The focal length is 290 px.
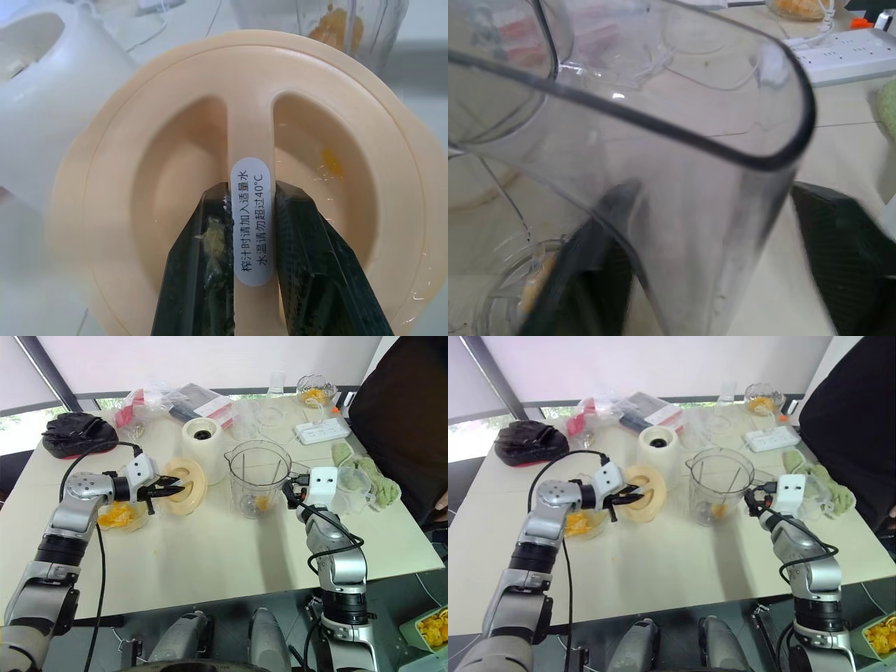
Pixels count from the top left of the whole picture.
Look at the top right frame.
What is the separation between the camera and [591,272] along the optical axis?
0.200 feet

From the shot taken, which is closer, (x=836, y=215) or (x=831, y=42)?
(x=836, y=215)

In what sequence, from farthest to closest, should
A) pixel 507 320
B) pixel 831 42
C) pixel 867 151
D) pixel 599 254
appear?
pixel 831 42 > pixel 867 151 > pixel 507 320 > pixel 599 254

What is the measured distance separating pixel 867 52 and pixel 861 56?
13mm

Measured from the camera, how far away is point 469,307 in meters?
0.173

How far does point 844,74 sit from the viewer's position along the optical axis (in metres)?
0.353

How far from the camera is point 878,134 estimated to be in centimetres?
27.9

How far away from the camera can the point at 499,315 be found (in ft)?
0.554

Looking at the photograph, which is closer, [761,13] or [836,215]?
[836,215]

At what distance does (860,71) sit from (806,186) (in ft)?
1.163

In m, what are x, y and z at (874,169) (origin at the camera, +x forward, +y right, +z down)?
(0.247, 0.175, 0.001)

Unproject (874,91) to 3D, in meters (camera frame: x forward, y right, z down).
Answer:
(0.326, 0.231, -0.087)

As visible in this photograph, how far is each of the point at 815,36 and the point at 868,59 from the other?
3.08 inches

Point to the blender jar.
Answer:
(694,179)

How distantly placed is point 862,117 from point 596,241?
0.321 meters

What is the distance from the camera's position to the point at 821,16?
1.535 feet

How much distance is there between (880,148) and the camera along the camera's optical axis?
26.6cm

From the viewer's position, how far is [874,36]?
1.285 feet
